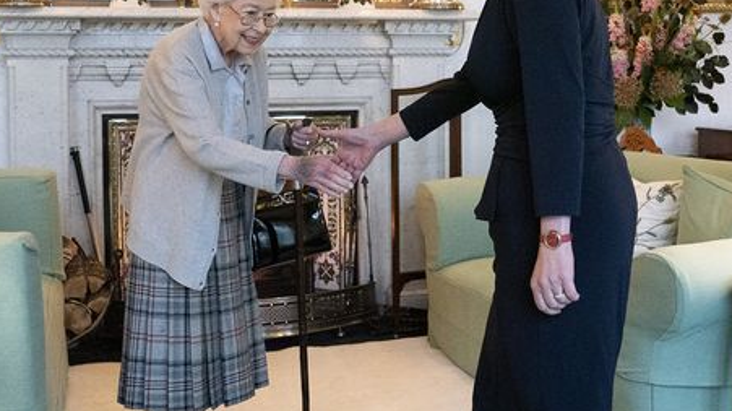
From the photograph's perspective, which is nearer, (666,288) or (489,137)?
(666,288)

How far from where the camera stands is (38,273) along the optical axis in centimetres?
274

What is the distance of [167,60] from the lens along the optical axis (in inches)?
111

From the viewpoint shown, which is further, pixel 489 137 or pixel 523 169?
pixel 489 137

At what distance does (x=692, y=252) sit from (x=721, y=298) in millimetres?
139

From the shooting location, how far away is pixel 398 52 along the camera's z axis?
5.65 metres

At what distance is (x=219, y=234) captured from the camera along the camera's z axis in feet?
9.69

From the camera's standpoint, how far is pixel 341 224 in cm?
569

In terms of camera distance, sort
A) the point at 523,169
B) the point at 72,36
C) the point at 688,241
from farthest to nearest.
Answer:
the point at 72,36
the point at 688,241
the point at 523,169

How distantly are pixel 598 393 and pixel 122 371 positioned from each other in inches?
55.6

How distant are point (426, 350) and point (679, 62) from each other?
1.95 m

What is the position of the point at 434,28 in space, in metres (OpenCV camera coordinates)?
(0.34, -0.88, 5.64)

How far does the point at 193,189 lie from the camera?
2.82m

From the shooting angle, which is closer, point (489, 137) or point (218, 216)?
point (218, 216)

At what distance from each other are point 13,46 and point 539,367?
151 inches

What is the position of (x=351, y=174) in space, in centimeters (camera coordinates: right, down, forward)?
(-3, -7, 258)

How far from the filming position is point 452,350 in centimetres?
458

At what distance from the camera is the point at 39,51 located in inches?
205

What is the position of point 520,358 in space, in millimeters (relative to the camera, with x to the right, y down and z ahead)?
(270, 267, 1993)

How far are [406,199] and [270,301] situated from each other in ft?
3.27

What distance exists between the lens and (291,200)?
4.46 meters

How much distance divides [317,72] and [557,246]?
3.85 metres

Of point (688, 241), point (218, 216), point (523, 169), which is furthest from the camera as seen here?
point (688, 241)
